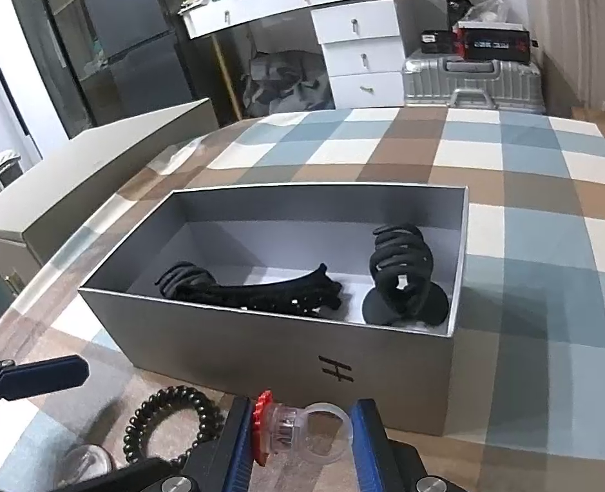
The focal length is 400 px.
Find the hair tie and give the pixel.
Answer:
[172, 418]

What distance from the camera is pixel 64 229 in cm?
41.1

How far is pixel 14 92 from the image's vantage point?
2278 millimetres

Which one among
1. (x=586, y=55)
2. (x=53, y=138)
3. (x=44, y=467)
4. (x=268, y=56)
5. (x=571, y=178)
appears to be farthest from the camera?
(x=53, y=138)

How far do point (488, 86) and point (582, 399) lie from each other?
4.060 ft

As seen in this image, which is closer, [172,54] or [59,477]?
[59,477]

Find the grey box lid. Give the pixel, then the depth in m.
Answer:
(88, 189), 0.434 m

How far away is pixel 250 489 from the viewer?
0.14 meters

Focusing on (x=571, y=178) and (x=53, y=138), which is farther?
(x=53, y=138)

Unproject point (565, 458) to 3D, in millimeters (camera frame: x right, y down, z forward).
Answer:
(110, 83, 120)

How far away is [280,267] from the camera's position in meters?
0.25

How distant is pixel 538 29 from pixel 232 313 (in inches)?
63.19

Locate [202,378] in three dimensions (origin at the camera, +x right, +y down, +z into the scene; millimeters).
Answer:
(-52, 66, 191)

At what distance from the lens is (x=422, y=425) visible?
144 millimetres

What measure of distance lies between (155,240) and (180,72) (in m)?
1.83

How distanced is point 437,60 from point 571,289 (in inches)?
47.86

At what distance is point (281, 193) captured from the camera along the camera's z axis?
0.726 feet

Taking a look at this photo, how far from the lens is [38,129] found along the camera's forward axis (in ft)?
8.10

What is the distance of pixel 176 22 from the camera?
166.4 cm
